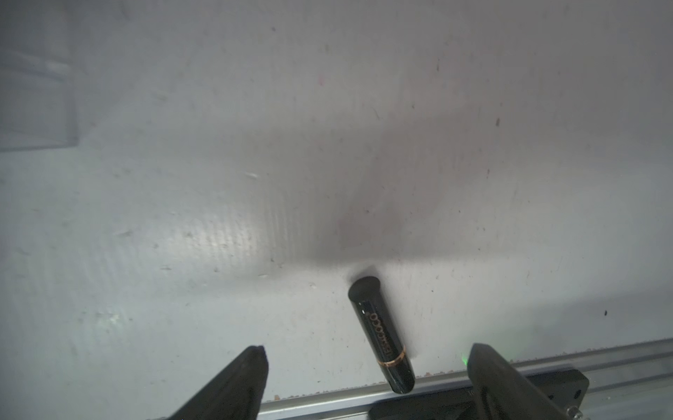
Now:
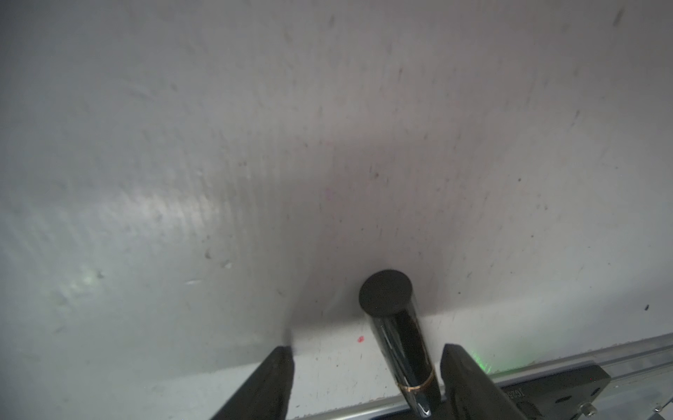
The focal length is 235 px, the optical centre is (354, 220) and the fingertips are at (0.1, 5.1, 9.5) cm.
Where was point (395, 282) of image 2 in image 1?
[368, 285]
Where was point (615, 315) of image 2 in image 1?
[578, 319]
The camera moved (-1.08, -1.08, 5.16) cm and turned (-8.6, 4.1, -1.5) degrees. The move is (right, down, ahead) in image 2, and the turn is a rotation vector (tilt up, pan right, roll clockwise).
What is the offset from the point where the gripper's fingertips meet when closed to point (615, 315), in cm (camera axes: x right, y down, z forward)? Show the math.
In image 1: (578, 319)
Lens distortion: small
Corrected for the turn = (578, 319) rotated by (8.6, -4.1, 1.5) degrees = (536, 280)
Shift in x = 536 − 615 = -79 px
Pixels from centre = 536 − 354 = 182 px
Depth = (focal length × move right − pixels from centre × move ahead) / shift = (235 × (-1.08) − 182 × 5.16) / (-79) = (-253.8 − 939.12) / (-79) = -1192.92 / (-79) = 15.1 cm
Right of the camera ≈ 16.8 cm
Down from the camera ≈ 5.7 cm
From the fingertips = (right, down, depth) − fingertips = (16.8, 5.7, 15.1) − (0.1, 5.1, 9.5) = (16.7, 0.6, 5.6) cm
Between the fingers? no
